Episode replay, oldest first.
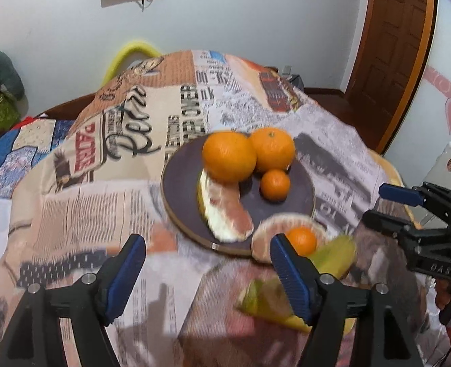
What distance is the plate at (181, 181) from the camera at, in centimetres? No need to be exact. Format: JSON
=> {"estimate_cm": 25}
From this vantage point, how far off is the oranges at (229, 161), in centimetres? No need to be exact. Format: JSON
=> {"estimate_cm": 22}
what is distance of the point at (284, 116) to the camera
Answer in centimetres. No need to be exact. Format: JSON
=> {"estimate_cm": 41}
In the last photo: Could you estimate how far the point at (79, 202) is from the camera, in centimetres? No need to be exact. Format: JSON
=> {"estimate_cm": 21}
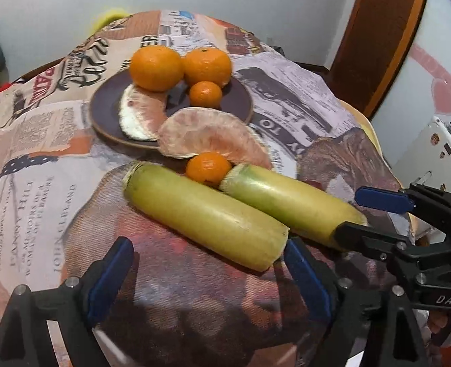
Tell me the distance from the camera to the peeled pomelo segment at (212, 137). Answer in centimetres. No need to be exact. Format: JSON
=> {"estimate_cm": 16}
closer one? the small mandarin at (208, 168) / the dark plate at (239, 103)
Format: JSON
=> {"estimate": "small mandarin"}
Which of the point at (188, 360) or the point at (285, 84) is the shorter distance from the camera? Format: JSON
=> {"estimate": "point at (188, 360)"}
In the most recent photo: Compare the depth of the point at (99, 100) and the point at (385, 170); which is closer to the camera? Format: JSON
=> {"estimate": "point at (99, 100)"}
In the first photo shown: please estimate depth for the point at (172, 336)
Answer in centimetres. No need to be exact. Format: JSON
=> {"estimate_cm": 14}
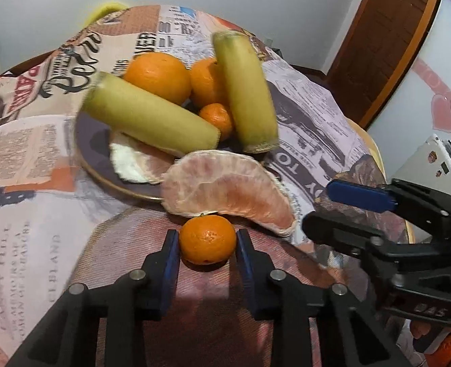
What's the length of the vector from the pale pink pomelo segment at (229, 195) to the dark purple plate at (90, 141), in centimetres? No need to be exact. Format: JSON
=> {"estimate_cm": 12}
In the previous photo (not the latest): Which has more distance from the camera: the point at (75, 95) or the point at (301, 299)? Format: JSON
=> {"estimate": "point at (75, 95)"}
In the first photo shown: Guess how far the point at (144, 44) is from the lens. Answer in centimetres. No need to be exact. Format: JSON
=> {"estimate_cm": 106}
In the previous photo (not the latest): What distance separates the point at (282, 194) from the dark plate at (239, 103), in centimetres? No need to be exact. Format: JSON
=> {"estimate_cm": 14}
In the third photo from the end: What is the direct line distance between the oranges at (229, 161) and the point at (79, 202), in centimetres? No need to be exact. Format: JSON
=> {"estimate_cm": 19}
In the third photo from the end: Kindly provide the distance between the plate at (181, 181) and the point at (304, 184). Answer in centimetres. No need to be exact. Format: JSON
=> {"estimate_cm": 16}
